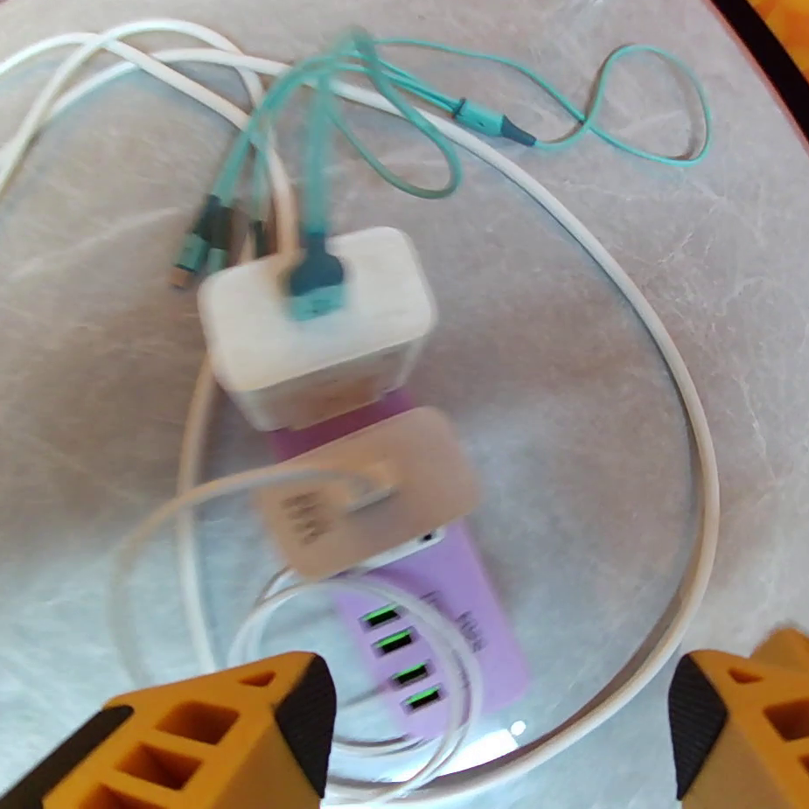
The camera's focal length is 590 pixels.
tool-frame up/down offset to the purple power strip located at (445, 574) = Down by 0.06 m
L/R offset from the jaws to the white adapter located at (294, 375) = Left by 0.04 m
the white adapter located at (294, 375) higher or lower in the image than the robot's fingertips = Higher
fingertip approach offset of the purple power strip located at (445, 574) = 0.07 m
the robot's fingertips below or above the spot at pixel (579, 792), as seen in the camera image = Above
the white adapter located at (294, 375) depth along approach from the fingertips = 0.06 m
